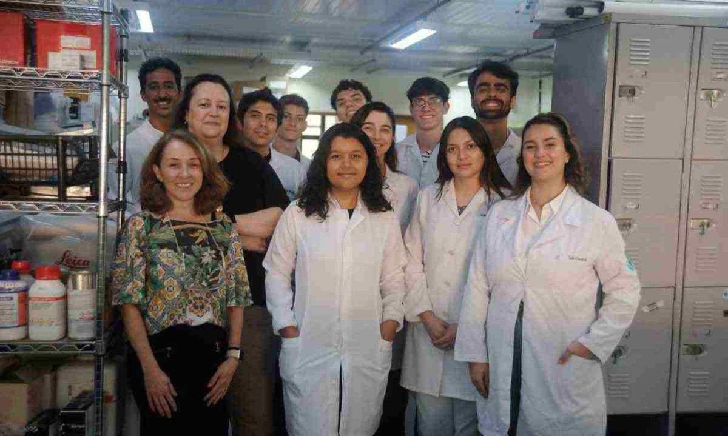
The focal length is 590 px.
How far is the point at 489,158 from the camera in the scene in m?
2.52

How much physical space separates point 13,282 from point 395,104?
11.0m

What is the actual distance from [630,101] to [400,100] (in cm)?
996

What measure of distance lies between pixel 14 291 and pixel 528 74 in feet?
38.9

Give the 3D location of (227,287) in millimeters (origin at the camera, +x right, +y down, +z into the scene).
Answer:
(-500, 256, 2160)

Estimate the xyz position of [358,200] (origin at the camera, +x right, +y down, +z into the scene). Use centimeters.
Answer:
(-2, -7, 240)

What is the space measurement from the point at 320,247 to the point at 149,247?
0.62 metres

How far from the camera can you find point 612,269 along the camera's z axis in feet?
6.98

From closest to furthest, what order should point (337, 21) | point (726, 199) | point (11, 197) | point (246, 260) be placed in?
point (11, 197), point (246, 260), point (726, 199), point (337, 21)

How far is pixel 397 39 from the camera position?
827 cm

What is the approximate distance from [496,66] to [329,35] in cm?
596

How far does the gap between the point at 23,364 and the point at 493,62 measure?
268 centimetres

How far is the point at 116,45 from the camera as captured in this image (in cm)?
226

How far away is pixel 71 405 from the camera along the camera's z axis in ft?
7.14

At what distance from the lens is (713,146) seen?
9.46ft

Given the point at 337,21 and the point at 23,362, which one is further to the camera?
the point at 337,21

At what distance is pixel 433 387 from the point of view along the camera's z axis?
2.45 meters

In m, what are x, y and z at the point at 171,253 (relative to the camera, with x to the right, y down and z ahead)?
(-0.67, 0.12, 2.04)

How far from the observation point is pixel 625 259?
7.05ft

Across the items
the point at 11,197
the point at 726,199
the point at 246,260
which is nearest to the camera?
the point at 11,197

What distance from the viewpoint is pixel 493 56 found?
10367 mm
